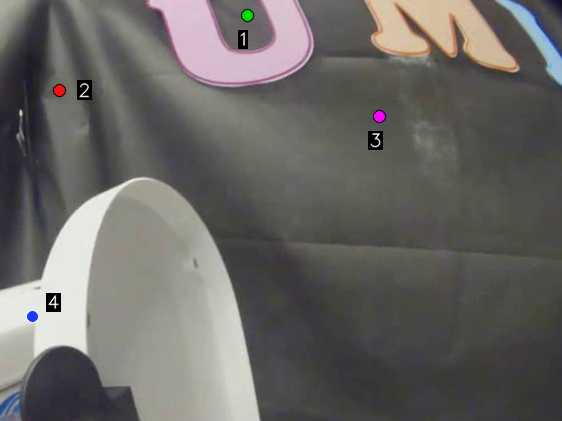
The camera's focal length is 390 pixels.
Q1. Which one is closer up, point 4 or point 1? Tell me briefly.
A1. Going with point 4.

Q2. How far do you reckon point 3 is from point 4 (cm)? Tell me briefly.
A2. Looks like 66.0 centimetres.

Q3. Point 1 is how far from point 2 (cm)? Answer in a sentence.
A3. I'd say 42.8 centimetres.

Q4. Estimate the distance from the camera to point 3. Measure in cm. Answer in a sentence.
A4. That's 68.2 centimetres.

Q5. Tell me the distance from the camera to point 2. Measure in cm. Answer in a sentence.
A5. The depth is 65.9 centimetres.

